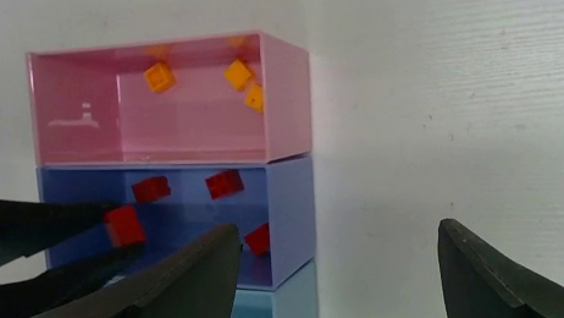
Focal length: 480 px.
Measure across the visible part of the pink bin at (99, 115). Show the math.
Physical span ≈ 17.8 cm
Edge pixels: (32, 105), (308, 95)
Apparent span = √((308 − 32)² + (105 − 95)²) = 276 px
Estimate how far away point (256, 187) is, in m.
0.35
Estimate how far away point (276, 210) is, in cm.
28.0
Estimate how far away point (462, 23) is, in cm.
30.7
